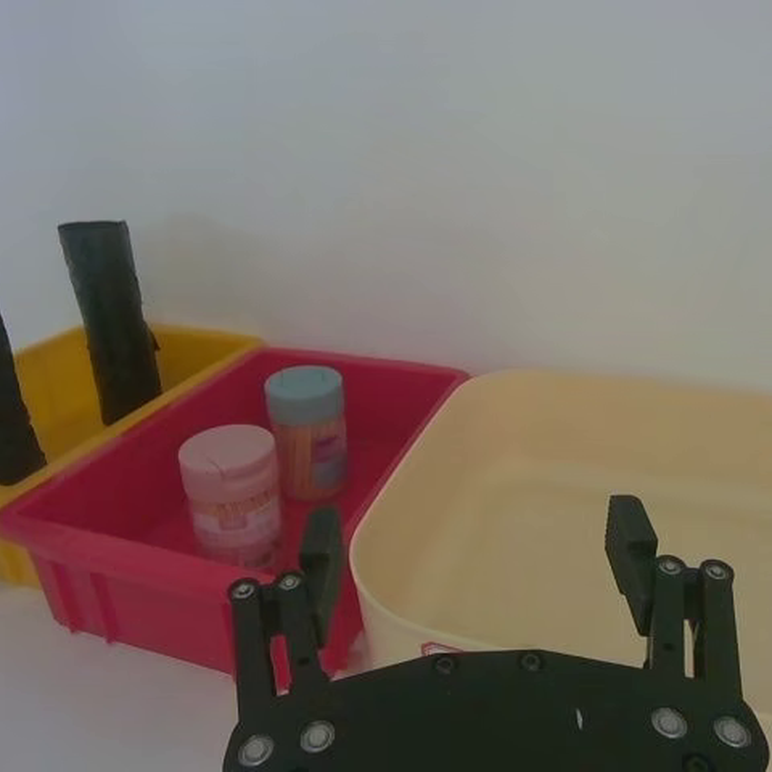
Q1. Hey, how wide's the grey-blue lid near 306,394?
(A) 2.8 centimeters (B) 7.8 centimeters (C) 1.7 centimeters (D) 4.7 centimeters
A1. (D) 4.7 centimeters

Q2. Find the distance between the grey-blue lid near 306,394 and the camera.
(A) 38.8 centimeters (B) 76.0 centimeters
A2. (A) 38.8 centimeters

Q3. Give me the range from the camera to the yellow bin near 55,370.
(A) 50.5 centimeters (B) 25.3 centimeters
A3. (A) 50.5 centimeters

